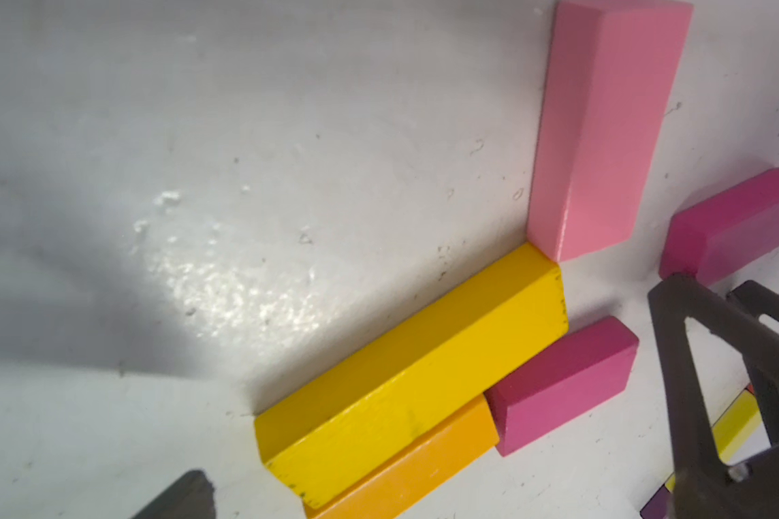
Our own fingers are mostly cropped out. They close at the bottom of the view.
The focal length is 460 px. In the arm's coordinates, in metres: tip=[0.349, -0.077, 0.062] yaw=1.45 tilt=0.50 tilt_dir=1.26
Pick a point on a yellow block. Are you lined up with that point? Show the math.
Yellow block: at (412, 380)
Where the gripper would land: (391, 388)
Error right in the image ≈ 0.006 m
Error up in the image ≈ 0.000 m
Image right, in the arm's axes = (cos(yaw), sin(yaw)) = (cos(1.45), sin(1.45)) = (0.121, 0.993)
Image up, in the arm's axes = (-sin(yaw), cos(yaw)) = (-0.993, 0.121)
Move = error right * image right + error up * image up = 0.006 * (0.121, 0.993) + 0.000 * (-0.993, 0.121) = (0.001, 0.006) m
Goal = tip + move = (0.349, -0.077) + (0.001, 0.006) = (0.350, -0.071) m
Length of the move = sqrt(0.001^2 + 0.006^2) = 0.006 m
Lined up (within 0.02 m)? 0.006 < 0.02, so yes
